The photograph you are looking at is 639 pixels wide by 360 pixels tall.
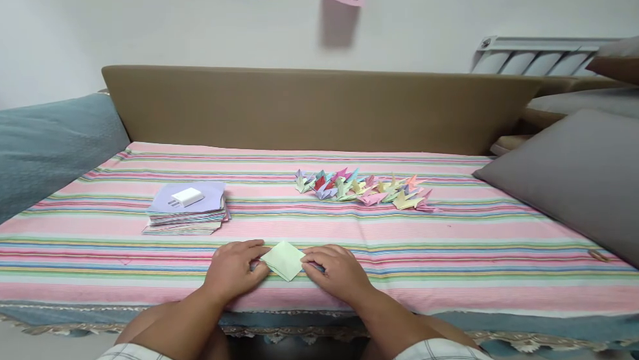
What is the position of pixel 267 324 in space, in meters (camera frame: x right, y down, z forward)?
(-0.115, 0.433, 0.426)

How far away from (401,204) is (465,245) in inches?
6.17

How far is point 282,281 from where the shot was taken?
324 mm

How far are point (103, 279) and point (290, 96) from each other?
31.18 inches

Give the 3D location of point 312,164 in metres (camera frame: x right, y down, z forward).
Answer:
(-0.031, -0.071, 0.757)

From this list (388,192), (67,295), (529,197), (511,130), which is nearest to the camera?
(67,295)

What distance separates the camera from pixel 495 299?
1.260 ft

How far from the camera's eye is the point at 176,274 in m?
0.30

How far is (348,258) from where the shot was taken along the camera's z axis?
344mm

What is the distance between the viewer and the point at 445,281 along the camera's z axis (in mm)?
385

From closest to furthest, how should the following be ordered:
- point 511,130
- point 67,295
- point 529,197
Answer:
point 67,295, point 529,197, point 511,130

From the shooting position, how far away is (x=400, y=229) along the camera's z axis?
48.7cm

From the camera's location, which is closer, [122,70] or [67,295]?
[67,295]

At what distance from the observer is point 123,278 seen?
277mm

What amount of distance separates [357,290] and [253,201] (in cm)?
33.6

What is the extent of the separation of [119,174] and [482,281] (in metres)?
0.94

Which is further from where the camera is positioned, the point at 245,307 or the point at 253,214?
the point at 253,214

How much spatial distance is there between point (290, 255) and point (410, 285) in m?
0.21

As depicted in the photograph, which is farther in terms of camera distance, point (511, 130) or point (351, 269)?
point (511, 130)

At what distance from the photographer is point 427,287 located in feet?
1.22

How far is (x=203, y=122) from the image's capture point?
69.6cm

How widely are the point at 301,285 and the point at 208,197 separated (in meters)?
0.29

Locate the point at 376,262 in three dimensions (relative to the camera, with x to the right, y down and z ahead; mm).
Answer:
(106, 208, 409)
